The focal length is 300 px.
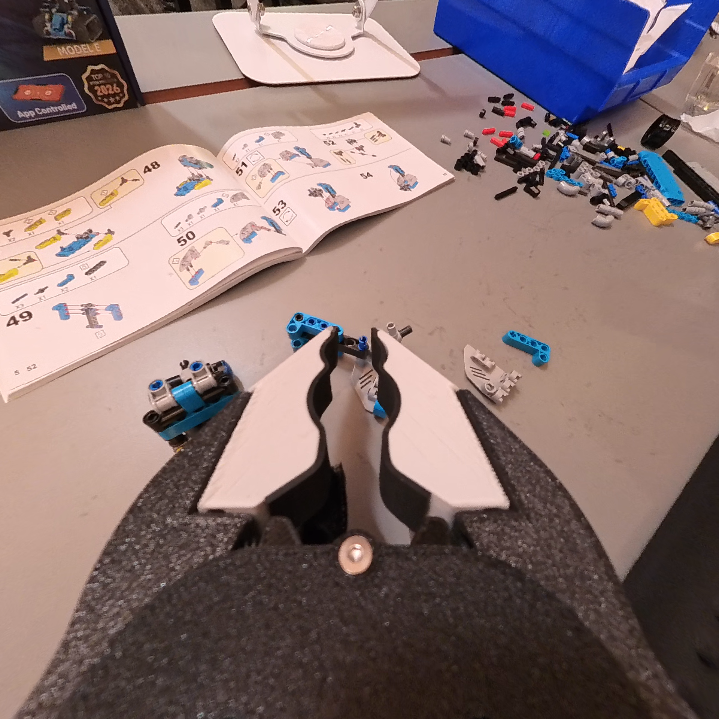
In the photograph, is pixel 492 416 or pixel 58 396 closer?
pixel 492 416

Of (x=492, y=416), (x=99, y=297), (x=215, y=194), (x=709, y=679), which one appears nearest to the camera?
(x=492, y=416)

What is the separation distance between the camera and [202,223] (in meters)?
0.205

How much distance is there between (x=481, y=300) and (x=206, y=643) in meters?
0.239

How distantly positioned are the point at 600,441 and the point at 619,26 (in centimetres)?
41.7

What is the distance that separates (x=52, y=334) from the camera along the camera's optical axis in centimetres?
17.2

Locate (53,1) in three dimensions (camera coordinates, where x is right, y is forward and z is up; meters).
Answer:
(-0.206, 0.203, 0.241)

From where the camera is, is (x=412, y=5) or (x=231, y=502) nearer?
(x=231, y=502)

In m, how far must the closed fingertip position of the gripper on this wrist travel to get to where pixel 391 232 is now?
0.138

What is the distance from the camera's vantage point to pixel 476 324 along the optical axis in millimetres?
223

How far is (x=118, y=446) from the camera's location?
0.154 meters

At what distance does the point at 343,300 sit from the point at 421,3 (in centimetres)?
61.9

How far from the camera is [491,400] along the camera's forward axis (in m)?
0.194

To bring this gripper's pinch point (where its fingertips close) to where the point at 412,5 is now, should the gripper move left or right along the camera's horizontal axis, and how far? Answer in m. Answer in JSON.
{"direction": "right", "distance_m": 0.085}

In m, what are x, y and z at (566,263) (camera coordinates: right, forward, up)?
(0.183, 0.266, 0.085)

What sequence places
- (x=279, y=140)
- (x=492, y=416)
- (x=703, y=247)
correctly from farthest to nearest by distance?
(x=703, y=247) → (x=279, y=140) → (x=492, y=416)

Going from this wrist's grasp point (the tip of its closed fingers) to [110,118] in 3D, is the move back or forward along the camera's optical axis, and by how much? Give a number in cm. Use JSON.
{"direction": "forward", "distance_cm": 11.0}

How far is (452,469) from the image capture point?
0.071 meters

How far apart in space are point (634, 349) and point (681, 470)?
8.9 cm

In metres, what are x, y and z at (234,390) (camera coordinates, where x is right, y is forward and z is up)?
(-0.059, 0.143, -0.015)

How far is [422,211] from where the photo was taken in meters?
0.270

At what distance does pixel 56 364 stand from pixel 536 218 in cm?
38.4

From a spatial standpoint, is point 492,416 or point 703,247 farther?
point 703,247

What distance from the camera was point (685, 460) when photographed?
0.647ft

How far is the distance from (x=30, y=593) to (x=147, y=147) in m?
0.308

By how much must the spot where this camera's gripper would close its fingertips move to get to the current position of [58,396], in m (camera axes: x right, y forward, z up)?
(-0.160, 0.008, -0.034)

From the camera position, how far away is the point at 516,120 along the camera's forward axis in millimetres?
368
